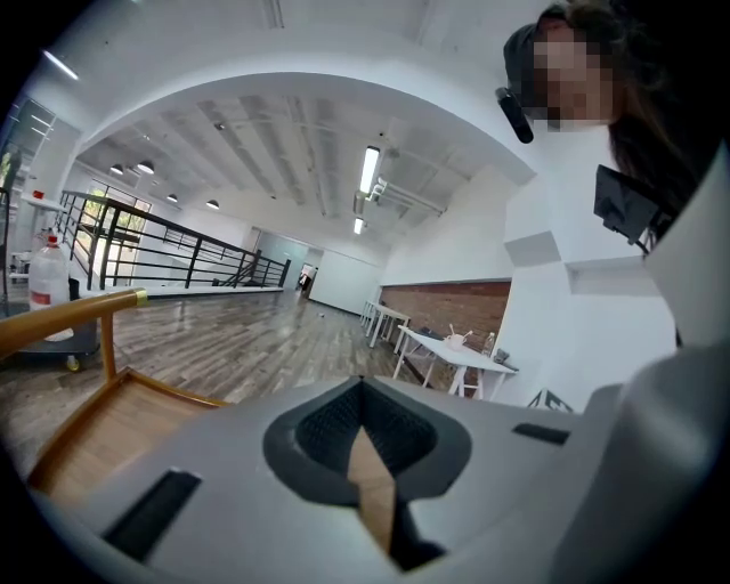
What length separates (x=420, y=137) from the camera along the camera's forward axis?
1948mm

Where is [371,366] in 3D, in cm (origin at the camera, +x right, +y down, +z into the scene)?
(12.7, 103.7, 224.1)

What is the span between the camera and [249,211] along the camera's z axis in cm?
536.9

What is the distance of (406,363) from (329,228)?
492.2 cm

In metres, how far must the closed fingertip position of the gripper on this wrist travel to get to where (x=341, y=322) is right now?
4.463

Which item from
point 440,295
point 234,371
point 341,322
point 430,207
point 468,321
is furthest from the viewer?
point 341,322

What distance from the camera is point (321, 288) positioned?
5.796 meters

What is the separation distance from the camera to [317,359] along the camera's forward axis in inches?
76.27

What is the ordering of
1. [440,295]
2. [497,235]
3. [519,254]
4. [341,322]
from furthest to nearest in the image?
[341,322]
[440,295]
[497,235]
[519,254]

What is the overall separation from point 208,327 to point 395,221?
187.45 inches

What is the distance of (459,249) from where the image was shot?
6.686 feet

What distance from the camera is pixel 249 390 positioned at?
1.010m

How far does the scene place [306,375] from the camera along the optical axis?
59.58 inches

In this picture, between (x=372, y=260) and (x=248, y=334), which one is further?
(x=372, y=260)

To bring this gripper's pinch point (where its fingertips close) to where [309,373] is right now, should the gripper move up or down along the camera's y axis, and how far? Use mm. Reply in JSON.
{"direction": "down", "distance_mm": 767}

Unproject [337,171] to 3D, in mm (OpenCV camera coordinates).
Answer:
(-605, -2918, 3658)

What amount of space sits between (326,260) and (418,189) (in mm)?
3719

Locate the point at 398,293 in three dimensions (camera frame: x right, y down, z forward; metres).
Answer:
(0.969, 0.062, 4.470)

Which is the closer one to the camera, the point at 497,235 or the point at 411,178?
the point at 497,235

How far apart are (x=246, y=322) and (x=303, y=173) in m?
4.297

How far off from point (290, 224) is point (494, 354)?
640.3cm

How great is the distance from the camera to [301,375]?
1481 mm

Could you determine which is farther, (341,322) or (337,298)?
(337,298)

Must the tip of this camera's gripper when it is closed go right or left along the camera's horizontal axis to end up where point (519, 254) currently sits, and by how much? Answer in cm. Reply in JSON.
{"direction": "right", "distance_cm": 115.6}

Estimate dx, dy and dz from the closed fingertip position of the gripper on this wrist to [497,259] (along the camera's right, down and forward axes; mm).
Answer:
(1256, -351, 1230)

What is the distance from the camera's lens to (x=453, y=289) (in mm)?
2155

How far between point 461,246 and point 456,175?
3.899 feet
